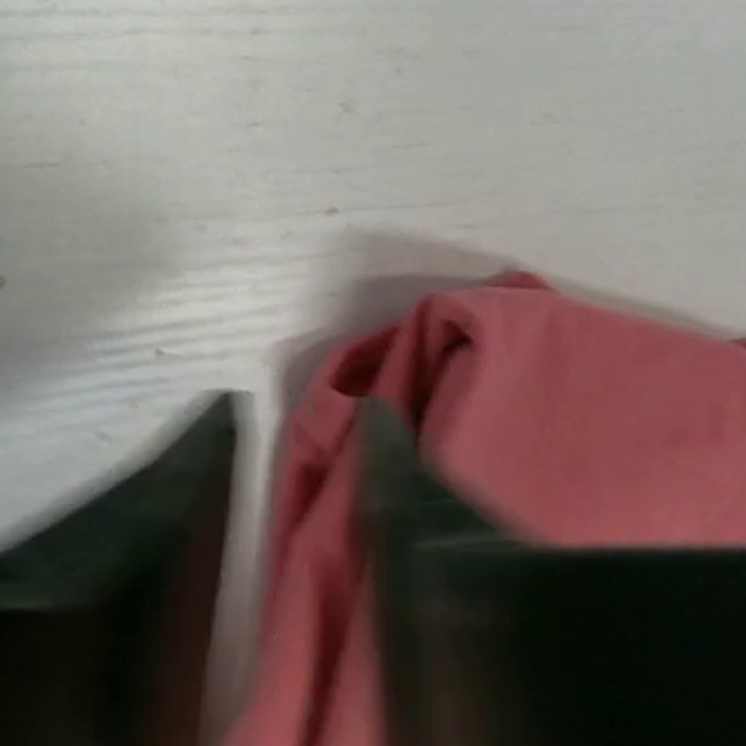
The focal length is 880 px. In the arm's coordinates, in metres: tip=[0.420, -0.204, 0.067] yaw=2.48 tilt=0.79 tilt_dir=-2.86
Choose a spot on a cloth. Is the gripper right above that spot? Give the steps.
Cloth: pixel (592, 429)
Spot straight below the gripper: (191, 341)
Gap right in the picture ≈ 0.101 m
Gap up in the picture ≈ -0.033 m
Picture right, in the arm's axes = (cos(yaw), sin(yaw)) = (cos(2.48), sin(2.48)) = (-0.789, 0.614)
Picture up, in the arm's axes = (-sin(yaw), cos(yaw)) = (-0.614, -0.789)
Move = gap right × picture right + gap up × picture up = 0.101 × (-0.789, 0.614) + (-0.033) × (-0.614, -0.789) = (-0.059, 0.088) m
Target = tip + move = (0.420, -0.204) + (-0.059, 0.088) = (0.361, -0.116) m
Length of the move = √((-0.059)² + 0.088²) = 0.106 m
Lined up (within 0.02 m)? 0.106 ≥ 0.02, so no
